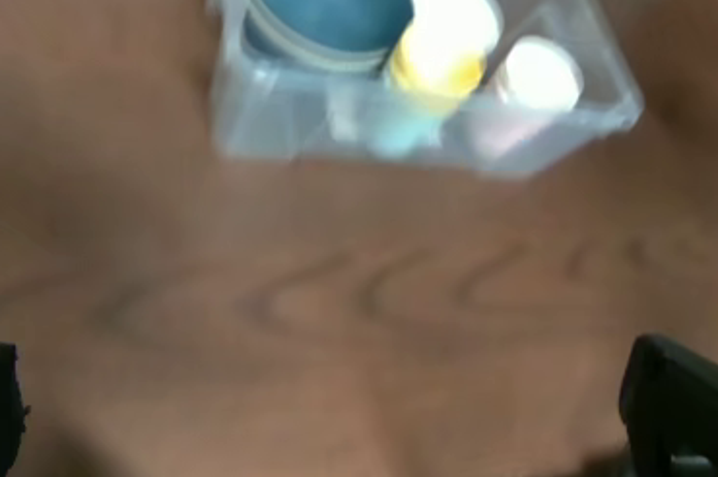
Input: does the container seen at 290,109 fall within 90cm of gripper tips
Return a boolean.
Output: true
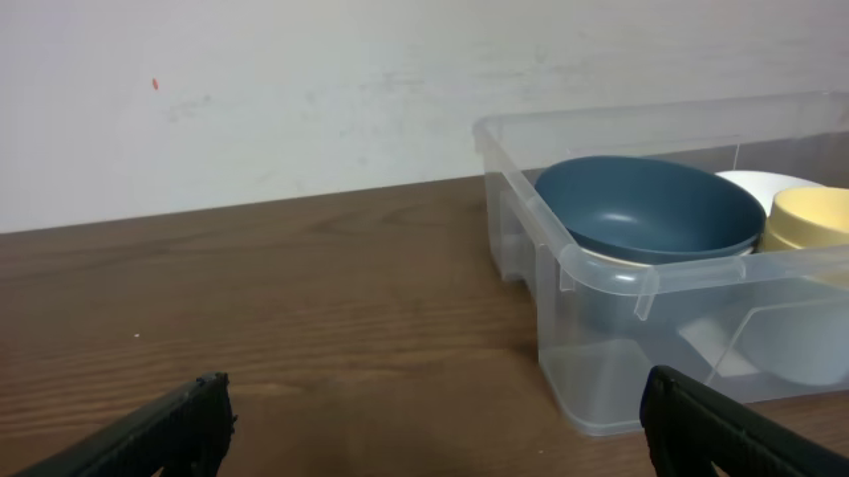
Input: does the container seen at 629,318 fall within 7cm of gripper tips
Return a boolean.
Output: false
